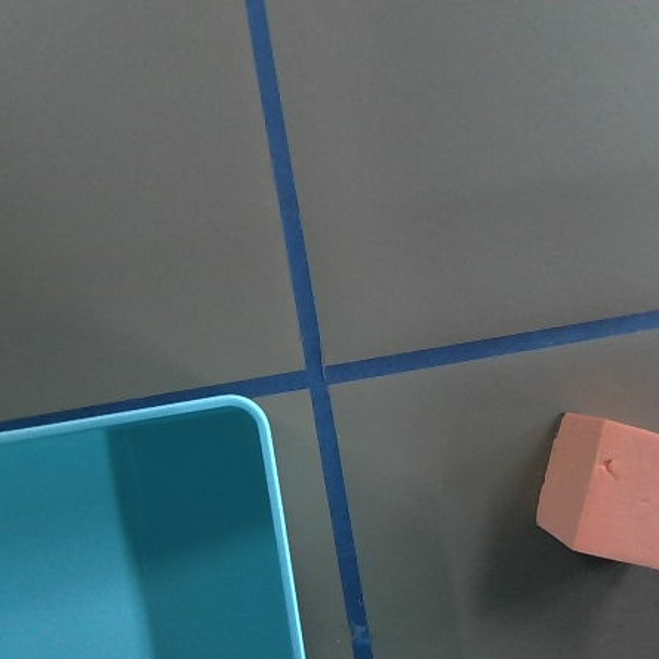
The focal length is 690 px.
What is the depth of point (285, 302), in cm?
35.6
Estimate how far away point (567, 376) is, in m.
0.37
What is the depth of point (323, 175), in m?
0.36
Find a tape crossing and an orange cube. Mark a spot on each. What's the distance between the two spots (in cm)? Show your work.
Tape crossing: pixel (317, 373), depth ≈ 35.8 cm
Orange cube: pixel (636, 492), depth ≈ 31.2 cm
Offset in the image plane ≈ 15.7 cm
Depth offset = 35.8 - 31.2 = 4.6 cm
Distance = √(offset in the image plane² + depth offset²) = √(15.7² + 4.6²) = 16.4 cm
